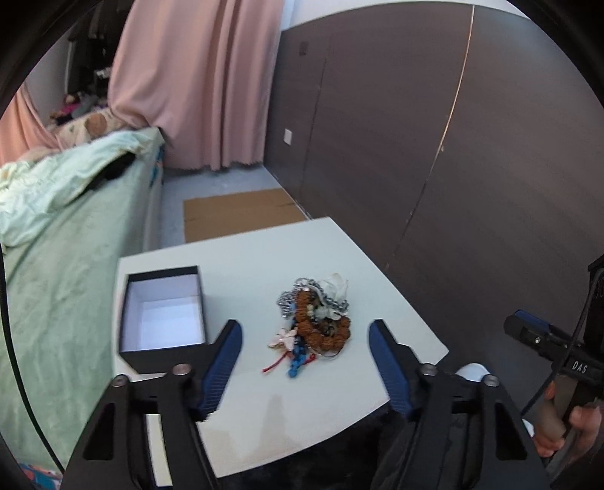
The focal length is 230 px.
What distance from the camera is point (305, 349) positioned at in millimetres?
277

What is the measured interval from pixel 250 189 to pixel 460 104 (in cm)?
135.7

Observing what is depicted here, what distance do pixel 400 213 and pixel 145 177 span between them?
959 millimetres

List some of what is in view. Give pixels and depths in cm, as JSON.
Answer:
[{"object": "open black box", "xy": [162, 313], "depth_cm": 27.6}, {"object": "white table", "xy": [340, 392], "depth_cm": 24.2}]

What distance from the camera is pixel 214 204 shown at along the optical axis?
1.33m

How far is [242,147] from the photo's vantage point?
1.58 m

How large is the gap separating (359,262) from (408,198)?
43.6 centimetres

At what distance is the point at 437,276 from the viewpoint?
0.66m

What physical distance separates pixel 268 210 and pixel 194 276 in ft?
3.64

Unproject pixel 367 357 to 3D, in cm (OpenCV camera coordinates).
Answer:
(8.4, 12.6, 28.1)

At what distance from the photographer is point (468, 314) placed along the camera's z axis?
0.56 meters

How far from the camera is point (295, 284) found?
1.189 feet

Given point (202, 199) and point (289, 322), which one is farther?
point (202, 199)

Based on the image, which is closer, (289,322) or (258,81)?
(289,322)

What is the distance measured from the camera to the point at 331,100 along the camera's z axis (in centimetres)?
90.5

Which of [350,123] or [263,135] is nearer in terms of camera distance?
[350,123]

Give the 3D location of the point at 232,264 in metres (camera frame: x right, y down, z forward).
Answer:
(-0.118, 0.003, 0.374)

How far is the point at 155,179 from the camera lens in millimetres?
943
